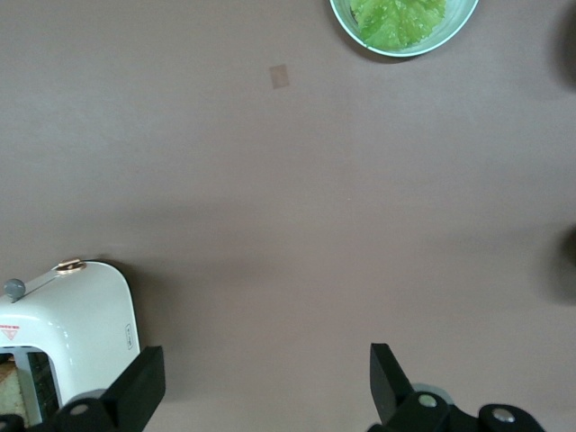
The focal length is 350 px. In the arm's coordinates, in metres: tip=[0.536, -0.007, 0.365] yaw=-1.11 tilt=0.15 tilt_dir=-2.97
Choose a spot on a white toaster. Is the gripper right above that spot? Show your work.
White toaster: at (76, 314)
Where the gripper would land: (294, 203)
Error right in the picture: about -0.275 m
Error up in the picture: about -0.115 m
Picture right, in the arm's axes = (cos(yaw), sin(yaw)) = (cos(-1.11), sin(-1.11)) = (0.445, -0.896)
Picture up, in the arm's axes = (-sin(yaw), cos(yaw)) = (0.896, 0.445)
Move = error right * picture right + error up * picture up = -0.275 * (0.445, -0.896) + (-0.115) * (0.896, 0.445) = (-0.225, 0.195) m
Goal = tip + move = (0.536, -0.007) + (-0.225, 0.195) = (0.311, 0.188) m
Length of the move = sqrt((-0.225)^2 + 0.195^2) = 0.298 m
Lined up (within 0.02 m)? 0.298 >= 0.02, so no
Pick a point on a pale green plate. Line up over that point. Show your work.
Pale green plate: at (346, 20)
Where the gripper would land: (294, 203)
Error right in the picture: about 0.074 m
Error up in the picture: about 0.245 m
Picture right, in the arm's axes = (cos(yaw), sin(yaw)) = (cos(-1.11), sin(-1.11)) = (0.445, -0.896)
Picture up, in the arm's axes = (-sin(yaw), cos(yaw)) = (0.896, 0.445)
Move = error right * picture right + error up * picture up = 0.074 * (0.445, -0.896) + 0.245 * (0.896, 0.445) = (0.252, 0.043) m
Goal = tip + move = (0.536, -0.007) + (0.252, 0.043) = (0.788, 0.036) m
Length of the move = sqrt(0.252^2 + 0.043^2) = 0.256 m
Lined up already (within 0.02 m)? 0.256 >= 0.02, so no
